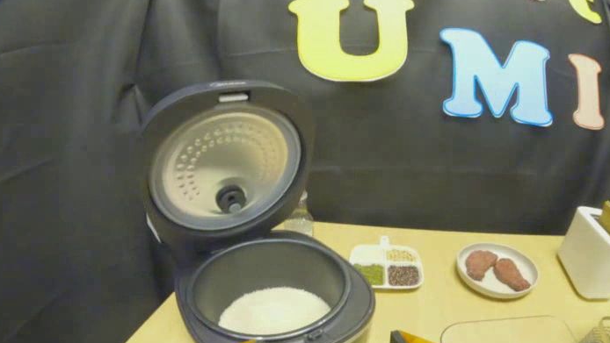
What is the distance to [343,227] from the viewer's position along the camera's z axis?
2.681 ft

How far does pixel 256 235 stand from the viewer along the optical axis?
1.474ft

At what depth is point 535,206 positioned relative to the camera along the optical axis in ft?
2.34

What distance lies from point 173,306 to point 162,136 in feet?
1.35

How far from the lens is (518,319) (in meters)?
0.36

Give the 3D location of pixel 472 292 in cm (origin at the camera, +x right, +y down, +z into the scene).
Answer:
(35.7, 28.3, 46.7)

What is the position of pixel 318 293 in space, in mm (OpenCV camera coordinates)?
(20, 227, 422)

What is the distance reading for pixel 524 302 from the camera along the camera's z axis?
0.40 metres

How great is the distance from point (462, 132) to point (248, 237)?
25.83 inches

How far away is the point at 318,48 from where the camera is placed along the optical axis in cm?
72.0

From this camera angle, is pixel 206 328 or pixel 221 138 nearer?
pixel 206 328

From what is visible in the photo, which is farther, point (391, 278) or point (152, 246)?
point (152, 246)

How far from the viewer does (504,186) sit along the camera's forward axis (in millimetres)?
721

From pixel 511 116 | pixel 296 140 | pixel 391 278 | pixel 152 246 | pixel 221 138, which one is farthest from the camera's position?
pixel 152 246

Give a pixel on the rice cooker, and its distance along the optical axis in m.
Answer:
(273,306), 0.402 m

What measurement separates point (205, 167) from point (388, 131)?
0.54m

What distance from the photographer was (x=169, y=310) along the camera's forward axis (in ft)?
1.48

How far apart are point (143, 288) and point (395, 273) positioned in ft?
2.69
